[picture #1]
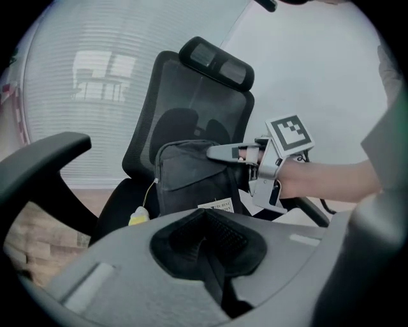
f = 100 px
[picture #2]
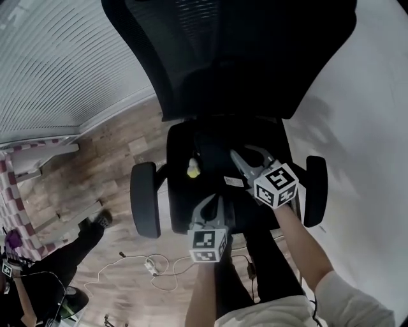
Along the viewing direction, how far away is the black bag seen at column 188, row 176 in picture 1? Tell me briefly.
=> I'd estimate 18.1 cm.
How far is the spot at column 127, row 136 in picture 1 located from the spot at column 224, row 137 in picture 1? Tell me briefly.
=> Close to 50.3 cm.
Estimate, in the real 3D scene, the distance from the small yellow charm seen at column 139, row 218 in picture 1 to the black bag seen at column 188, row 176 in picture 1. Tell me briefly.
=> I'd say 15.6 cm.
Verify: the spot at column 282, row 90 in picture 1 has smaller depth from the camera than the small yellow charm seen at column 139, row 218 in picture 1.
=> No.
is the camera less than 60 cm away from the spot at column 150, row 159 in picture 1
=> Yes.
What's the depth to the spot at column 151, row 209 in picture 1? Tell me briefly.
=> The depth is 22.9 cm.
